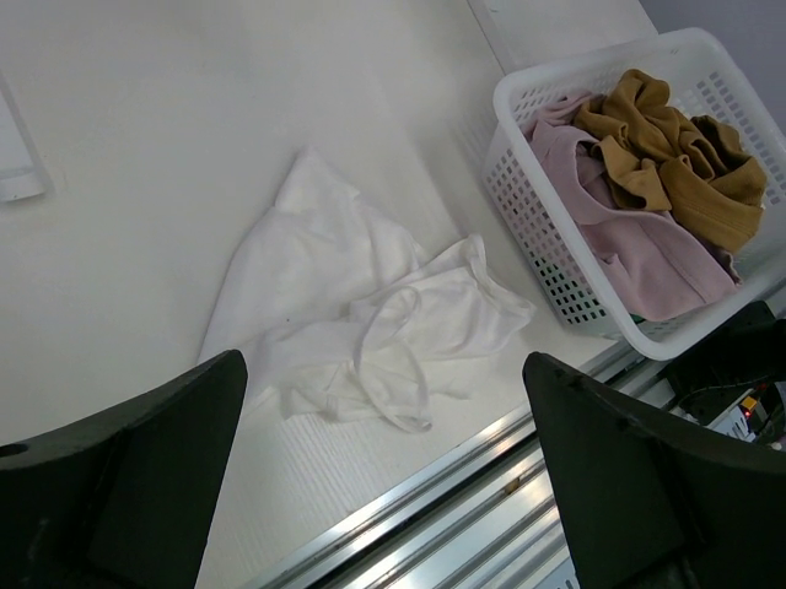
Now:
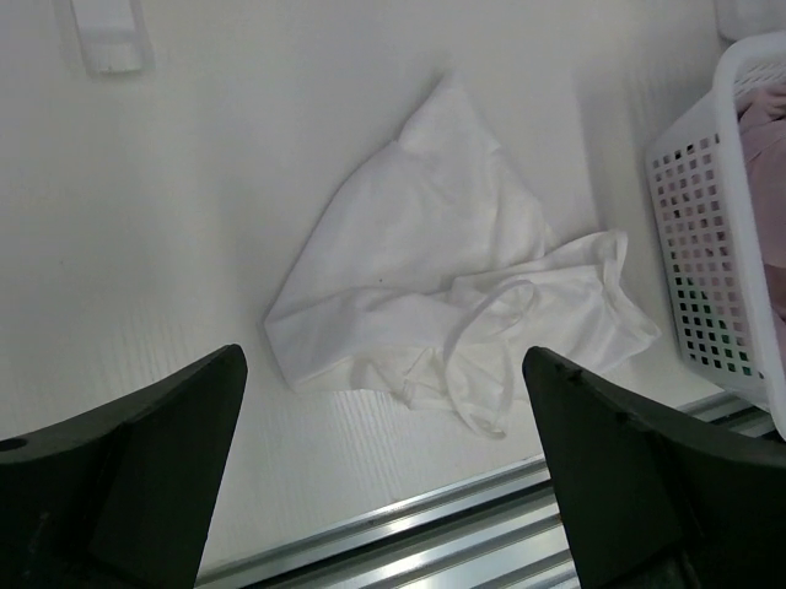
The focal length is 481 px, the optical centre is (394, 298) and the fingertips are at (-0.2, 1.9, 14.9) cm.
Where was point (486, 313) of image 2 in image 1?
[379, 320]
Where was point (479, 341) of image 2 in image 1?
[382, 346]
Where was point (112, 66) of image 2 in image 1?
[17, 195]
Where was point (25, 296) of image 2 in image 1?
out of view
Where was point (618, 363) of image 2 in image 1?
[508, 339]
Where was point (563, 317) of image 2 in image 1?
[449, 311]
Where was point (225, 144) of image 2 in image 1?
[127, 239]
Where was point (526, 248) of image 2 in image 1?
[403, 265]
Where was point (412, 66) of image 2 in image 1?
[273, 149]
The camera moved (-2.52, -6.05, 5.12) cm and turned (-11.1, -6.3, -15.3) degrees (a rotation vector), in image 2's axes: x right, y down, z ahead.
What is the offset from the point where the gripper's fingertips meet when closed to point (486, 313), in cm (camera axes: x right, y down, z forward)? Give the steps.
In image 1: (379, 320)
Lens distortion: small
Without the rotation = (379, 320) rotated by (11.1, 6.3, 15.3) degrees = (439, 230)
Disparity in y = 230 − 313 = -83 px
Pixels from centre = 230 − 298 = -68 px
Depth = (focal length × move down − pixels from centre × move ahead) / disparity = (481 × (-6.05) − (-68) × 5.12) / (-83) = (-2910.05 − (-348.16)) / (-83) = -2561.89 / (-83) = 30.9 cm
Right of the camera = (x − centre x) × depth / focal length = (486 − 394) × 30.9 / 481 = 5.9 cm
Down from the camera = (y − centre y) × depth / focal length = (313 − 298) × 30.9 / 481 = 1.0 cm
From the fingertips = (right, down, depth) − fingertips = (5.9, 1.0, 30.9) − (-0.2, 1.9, 14.9) = (6.1, -0.9, 16.0) cm
Would the fingertips close on that exact spot? no
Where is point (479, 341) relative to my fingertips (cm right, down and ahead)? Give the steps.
In image 1: (382, 346)
Lens distortion: small
Without the rotation = (382, 346) rotated by (11.1, 6.3, 15.3) degrees = (435, 256)
Disparity in y = 256 − 341 = -85 px
Pixels from centre = 256 − 298 = -42 px
Depth = (focal length × move down − pixels from centre × move ahead) / disparity = (481 × (-6.05) − (-42) × 5.12) / (-85) = (-2910.05 − (-215.04)) / (-85) = -2695.01 / (-85) = 31.7 cm
Right of the camera = (x − centre x) × depth / focal length = (479 − 394) × 31.7 / 481 = 5.6 cm
Down from the camera = (y − centre y) × depth / focal length = (341 − 298) × 31.7 / 481 = 2.8 cm
From the fingertips = (right, down, depth) − fingertips = (5.6, 2.8, 31.7) − (-0.2, 1.9, 14.9) = (5.8, 0.9, 16.8) cm
Would the fingertips close on that exact spot? no
